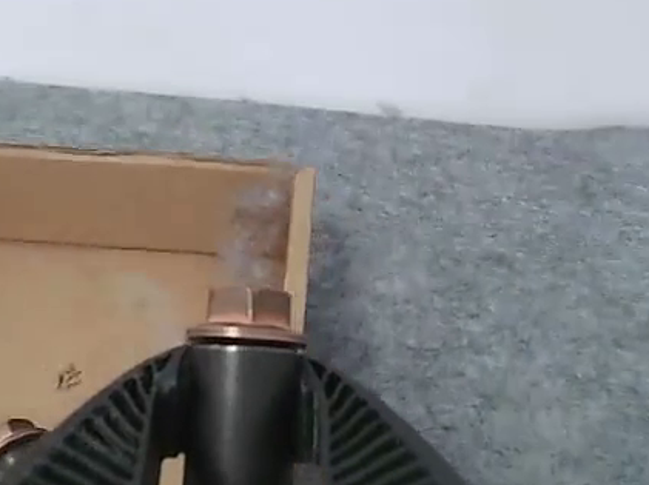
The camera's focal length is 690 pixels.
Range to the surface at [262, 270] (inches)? The surface at [262, 270] has a depth from the camera of 8.4 in.
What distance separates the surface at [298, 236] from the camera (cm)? In this image, the depth of the surface at [298, 236] is roughly 18.9 cm.
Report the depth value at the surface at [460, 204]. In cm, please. Along the camera's viewing axis, the surface at [460, 204] is 28.1 cm out.
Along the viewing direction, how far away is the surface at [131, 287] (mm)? The surface at [131, 287] appears at a camera distance of 230 mm.
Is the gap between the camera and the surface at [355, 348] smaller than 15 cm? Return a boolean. False
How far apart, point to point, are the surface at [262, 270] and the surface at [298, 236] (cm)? Measured in 3D, the distance from the surface at [262, 270] to the surface at [298, 236] is 2.9 cm.
